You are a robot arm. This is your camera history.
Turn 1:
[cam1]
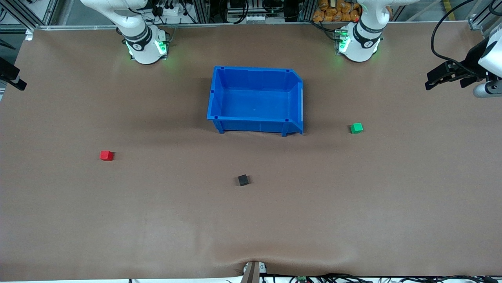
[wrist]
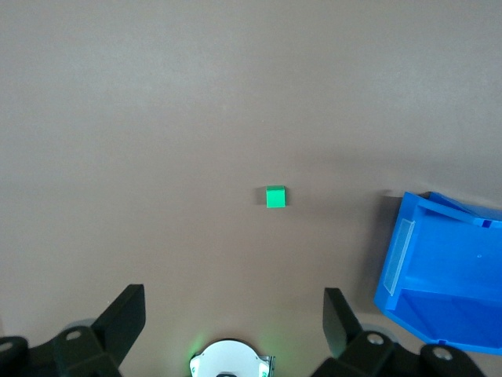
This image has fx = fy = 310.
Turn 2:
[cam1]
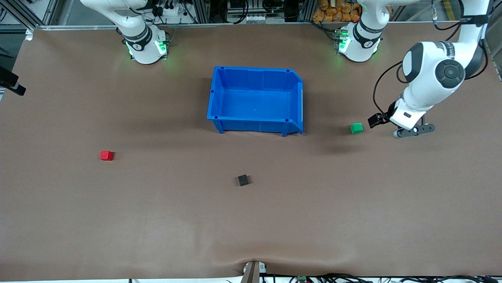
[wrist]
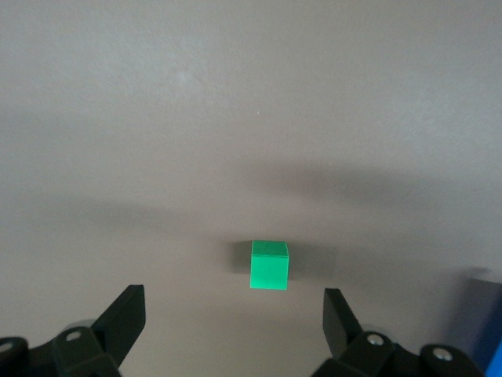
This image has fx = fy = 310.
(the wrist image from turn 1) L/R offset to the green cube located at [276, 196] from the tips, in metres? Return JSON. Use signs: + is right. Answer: {"right_m": 0.053}
